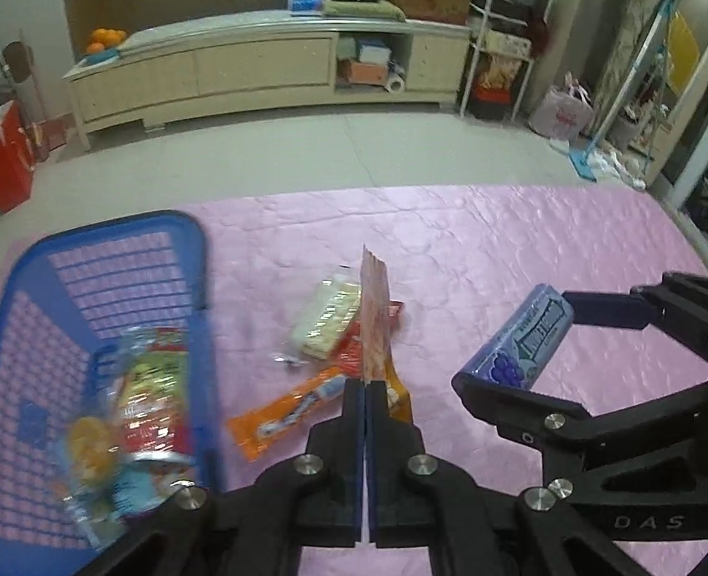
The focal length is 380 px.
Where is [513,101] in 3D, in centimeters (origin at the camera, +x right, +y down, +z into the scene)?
(75.1, -88.6, 151.5)

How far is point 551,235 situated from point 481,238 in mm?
110

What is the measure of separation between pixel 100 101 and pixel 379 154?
1.15 meters

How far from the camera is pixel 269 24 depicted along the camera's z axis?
109.7cm

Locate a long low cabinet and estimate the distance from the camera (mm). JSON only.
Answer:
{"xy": [263, 62], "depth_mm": 1213}

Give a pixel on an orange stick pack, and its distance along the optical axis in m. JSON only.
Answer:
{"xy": [284, 418], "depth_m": 0.259}

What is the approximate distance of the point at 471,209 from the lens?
457 millimetres

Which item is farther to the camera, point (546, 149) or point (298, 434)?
point (546, 149)

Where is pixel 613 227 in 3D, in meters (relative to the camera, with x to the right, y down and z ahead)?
(0.398, -0.094, 0.474)

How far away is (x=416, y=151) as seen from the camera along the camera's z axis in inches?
51.52

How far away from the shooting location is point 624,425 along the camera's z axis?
3.17 inches

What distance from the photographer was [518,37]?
1.23 meters

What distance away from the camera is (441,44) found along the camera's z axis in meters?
1.30

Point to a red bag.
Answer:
[3,165]

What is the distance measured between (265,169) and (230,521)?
1.22 metres

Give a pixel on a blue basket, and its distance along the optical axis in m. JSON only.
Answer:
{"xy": [50, 308], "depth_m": 0.234}

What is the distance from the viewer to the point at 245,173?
45.33 inches

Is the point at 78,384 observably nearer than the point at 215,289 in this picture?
Yes

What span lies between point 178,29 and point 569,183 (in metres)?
1.70

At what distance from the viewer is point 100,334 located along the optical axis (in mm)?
291

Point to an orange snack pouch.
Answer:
(376, 326)

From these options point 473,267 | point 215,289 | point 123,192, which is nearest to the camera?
point 215,289

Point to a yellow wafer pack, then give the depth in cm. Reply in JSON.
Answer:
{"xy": [327, 318], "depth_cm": 32.3}
